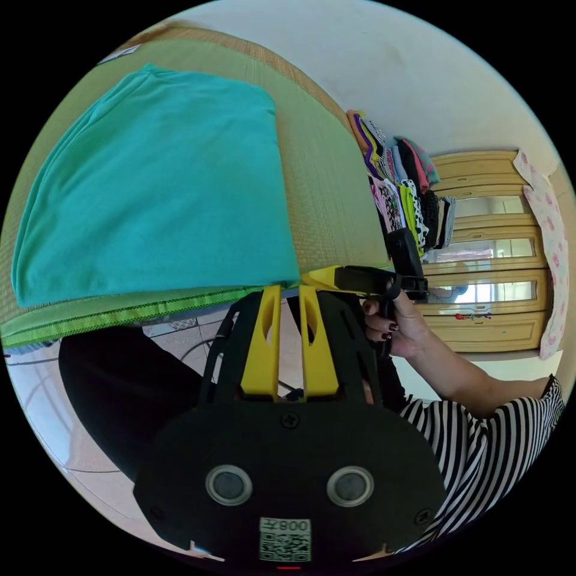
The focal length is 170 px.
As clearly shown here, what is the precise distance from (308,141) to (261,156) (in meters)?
0.427

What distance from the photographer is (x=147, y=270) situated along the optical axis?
14.8cm

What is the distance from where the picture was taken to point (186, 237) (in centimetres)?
17.5

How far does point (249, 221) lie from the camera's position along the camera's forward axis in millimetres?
230

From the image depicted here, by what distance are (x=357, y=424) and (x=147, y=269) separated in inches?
8.68

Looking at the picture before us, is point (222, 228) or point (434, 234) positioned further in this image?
point (434, 234)

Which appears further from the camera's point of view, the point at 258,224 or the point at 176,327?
the point at 176,327

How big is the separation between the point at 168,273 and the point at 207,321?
2.749 ft

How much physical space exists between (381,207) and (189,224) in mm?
1298

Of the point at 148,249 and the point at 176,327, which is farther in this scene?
the point at 176,327

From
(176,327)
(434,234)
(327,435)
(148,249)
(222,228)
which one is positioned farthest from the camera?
(434,234)

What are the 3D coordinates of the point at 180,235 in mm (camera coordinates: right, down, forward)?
(-132, -69, 171)

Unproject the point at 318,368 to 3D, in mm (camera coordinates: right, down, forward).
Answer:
(13, 33, 71)

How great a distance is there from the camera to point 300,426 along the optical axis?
4.6cm

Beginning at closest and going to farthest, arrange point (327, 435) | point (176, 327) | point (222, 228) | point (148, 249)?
point (327, 435) → point (148, 249) → point (222, 228) → point (176, 327)

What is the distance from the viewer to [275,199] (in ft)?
0.865

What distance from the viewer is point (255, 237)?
0.234 m

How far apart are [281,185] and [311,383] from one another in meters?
0.320

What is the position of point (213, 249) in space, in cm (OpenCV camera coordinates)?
(-9.7, -5.5, 19.7)

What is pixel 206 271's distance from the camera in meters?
0.191

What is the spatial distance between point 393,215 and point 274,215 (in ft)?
3.892

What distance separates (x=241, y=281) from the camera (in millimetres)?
220

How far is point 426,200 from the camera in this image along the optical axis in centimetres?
129.8
